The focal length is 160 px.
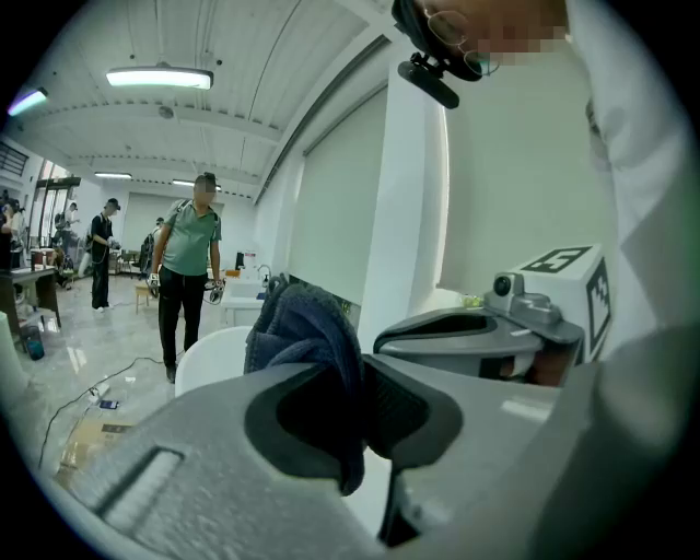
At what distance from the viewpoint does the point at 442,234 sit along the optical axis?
1.913ft

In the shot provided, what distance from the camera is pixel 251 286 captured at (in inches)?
57.20

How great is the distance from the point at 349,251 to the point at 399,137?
0.70 meters

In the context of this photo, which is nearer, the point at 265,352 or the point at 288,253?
the point at 265,352

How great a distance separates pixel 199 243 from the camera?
1075 mm

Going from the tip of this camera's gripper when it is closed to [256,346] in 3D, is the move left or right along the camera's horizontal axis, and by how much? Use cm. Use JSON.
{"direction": "left", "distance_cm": 7.3}

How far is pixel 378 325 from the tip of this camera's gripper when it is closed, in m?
0.53

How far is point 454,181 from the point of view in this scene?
0.55 m

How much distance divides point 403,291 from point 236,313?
3.859ft

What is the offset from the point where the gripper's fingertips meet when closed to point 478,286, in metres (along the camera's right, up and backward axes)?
(0.427, 0.024, -0.371)

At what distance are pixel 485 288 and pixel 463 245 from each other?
0.17 meters

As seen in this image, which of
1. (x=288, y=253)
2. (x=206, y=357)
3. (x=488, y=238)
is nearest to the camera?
(x=488, y=238)

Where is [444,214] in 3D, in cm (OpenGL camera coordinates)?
(37.0, 24.9, -57.9)

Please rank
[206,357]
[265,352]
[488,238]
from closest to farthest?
[265,352]
[488,238]
[206,357]

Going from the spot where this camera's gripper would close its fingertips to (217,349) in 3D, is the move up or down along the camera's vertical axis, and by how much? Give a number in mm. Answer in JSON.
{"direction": "down", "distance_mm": 341}

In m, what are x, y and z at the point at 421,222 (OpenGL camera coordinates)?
(0.235, 0.184, -0.511)

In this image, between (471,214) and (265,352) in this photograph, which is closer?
(265,352)

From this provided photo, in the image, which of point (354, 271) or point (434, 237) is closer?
point (434, 237)

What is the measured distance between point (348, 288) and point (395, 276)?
50.8 cm

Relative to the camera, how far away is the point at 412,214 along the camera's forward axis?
0.53m

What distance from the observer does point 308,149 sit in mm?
1817

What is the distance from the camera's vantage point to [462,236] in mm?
532

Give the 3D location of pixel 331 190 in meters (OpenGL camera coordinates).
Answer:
(-0.165, 0.752, -1.324)

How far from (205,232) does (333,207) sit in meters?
1.12

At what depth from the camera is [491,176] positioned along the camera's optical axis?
0.43m

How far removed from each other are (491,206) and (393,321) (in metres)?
0.54

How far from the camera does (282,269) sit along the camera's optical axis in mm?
1973
